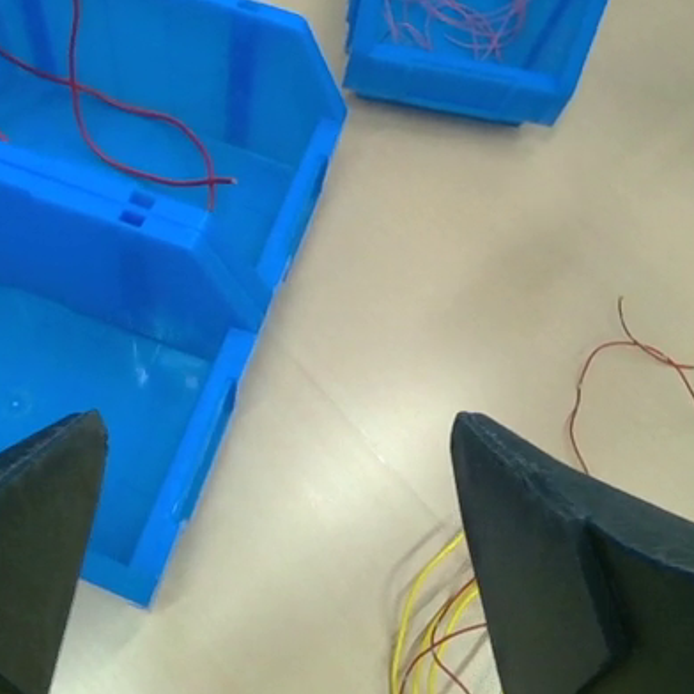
Operator: How far ahead along the tool axis is the blue divided bin at 186,48 from the TCP in metres?
Robot: 0.310
Operator: Operator check: the blue divided bin at 186,48 left or right of TCP?
Robot: left
